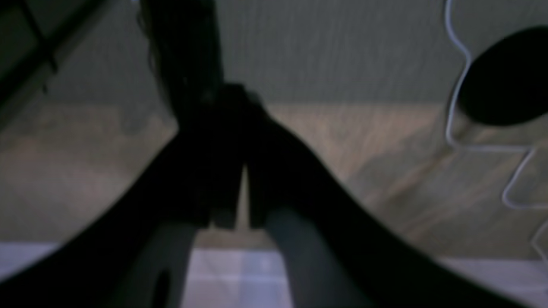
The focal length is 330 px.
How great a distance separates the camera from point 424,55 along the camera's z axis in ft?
1.117

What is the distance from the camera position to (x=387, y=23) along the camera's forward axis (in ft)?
1.032

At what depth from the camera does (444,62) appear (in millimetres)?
347

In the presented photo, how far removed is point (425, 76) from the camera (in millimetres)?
357

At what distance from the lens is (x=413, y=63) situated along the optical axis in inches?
13.60

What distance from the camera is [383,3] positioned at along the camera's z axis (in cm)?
30.1

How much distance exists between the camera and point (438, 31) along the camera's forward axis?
325 millimetres
